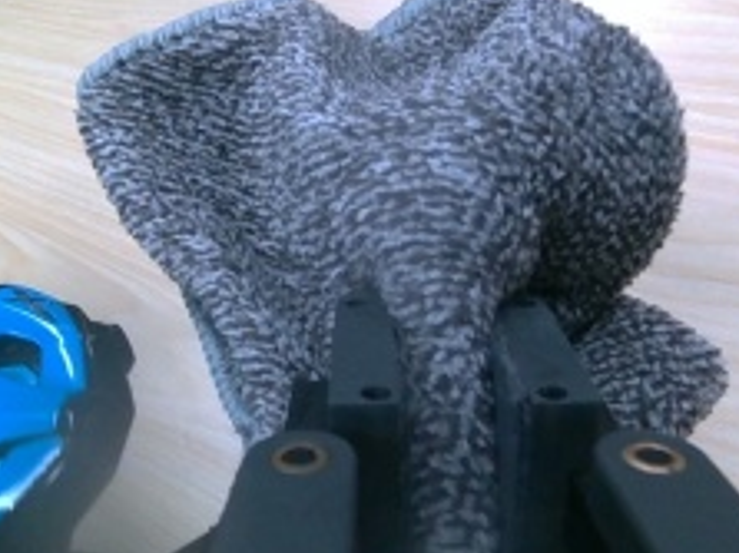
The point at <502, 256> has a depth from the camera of 94 millimeters.
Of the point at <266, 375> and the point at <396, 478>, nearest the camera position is the point at <396, 478>.
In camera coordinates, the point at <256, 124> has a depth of 113 millimeters.
